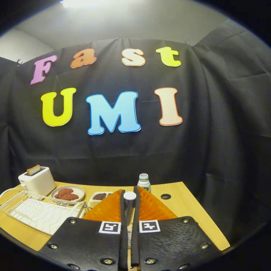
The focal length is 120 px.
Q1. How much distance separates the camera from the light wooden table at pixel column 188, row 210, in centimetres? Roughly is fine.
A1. Around 40cm

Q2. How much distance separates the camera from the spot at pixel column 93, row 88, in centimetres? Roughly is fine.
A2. Around 73cm

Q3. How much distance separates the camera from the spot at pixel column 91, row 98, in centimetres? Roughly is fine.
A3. Around 73cm

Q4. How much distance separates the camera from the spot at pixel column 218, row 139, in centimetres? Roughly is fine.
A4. Around 67cm

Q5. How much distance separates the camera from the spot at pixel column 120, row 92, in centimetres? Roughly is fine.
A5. Around 75cm

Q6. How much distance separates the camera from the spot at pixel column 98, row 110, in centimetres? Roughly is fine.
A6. Around 74cm

